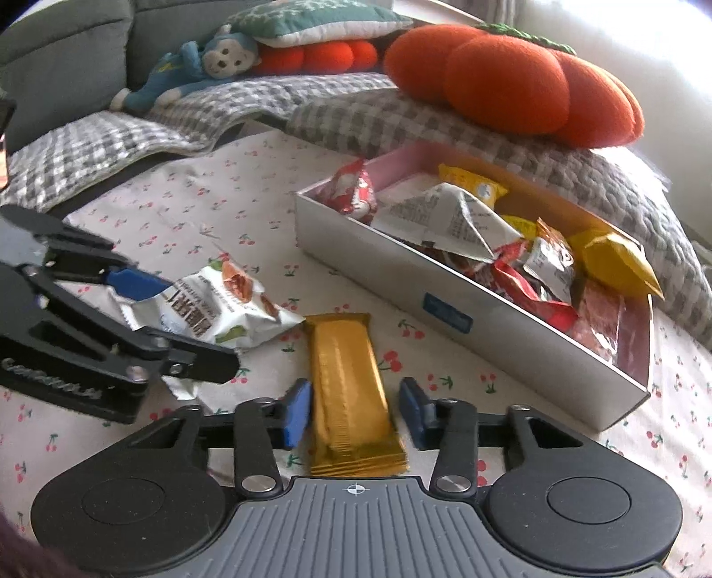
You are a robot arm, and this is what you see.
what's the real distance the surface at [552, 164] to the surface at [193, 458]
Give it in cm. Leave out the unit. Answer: 38.0
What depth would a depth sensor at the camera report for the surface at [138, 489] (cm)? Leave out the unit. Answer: 4.7
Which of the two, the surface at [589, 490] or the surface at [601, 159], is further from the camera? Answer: surface at [601, 159]
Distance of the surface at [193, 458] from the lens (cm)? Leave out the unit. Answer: 6.4
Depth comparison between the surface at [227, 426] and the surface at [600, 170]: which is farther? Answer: surface at [600, 170]
